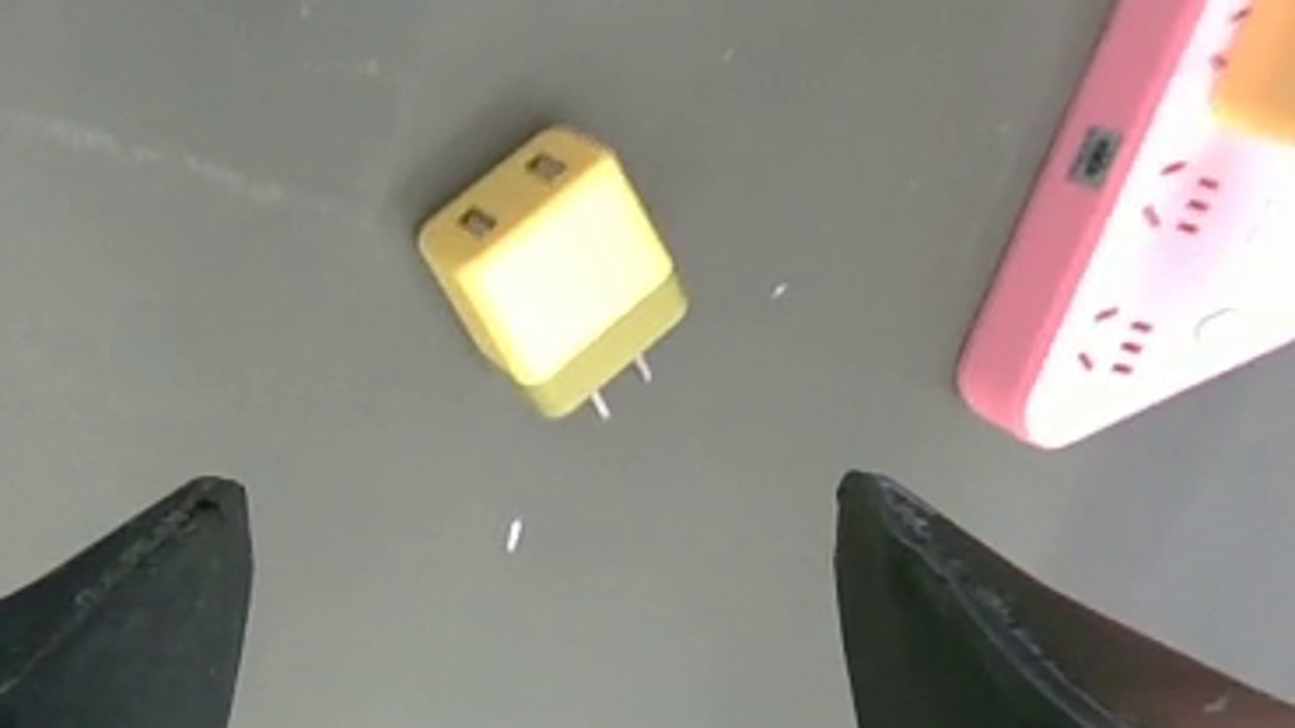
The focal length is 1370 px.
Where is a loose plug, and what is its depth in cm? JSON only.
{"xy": [554, 271], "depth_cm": 27.1}
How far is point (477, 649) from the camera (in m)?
0.34
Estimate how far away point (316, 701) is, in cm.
31.8
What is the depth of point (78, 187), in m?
0.24
